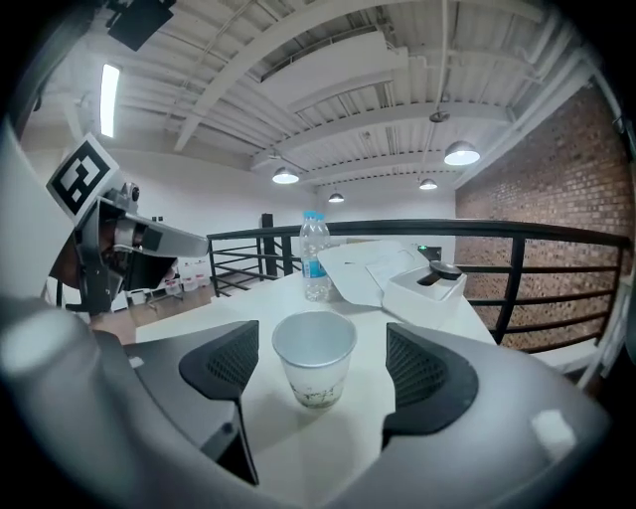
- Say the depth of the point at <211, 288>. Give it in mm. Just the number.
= 2521
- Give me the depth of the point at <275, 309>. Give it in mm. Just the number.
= 328
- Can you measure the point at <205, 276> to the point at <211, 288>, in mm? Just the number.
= 341
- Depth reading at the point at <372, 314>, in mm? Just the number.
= 291
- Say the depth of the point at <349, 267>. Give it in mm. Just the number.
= 343
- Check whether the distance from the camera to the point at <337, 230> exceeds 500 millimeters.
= Yes.
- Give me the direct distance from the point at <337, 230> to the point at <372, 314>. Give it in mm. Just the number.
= 628
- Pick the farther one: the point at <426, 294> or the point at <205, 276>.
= point at <205, 276>
